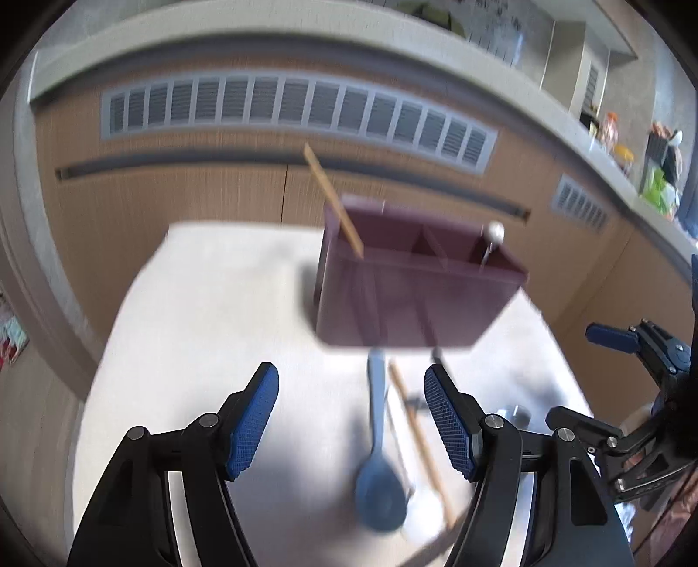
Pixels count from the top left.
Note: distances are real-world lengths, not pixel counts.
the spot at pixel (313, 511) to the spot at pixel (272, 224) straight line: 35.1 centimeters
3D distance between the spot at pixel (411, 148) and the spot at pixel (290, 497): 39.9 centimeters
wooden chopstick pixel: (334, 201)
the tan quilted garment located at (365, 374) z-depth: Can't see any tan quilted garment
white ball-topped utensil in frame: Y
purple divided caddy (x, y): (419, 296)
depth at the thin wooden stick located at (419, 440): 18.4 centimeters
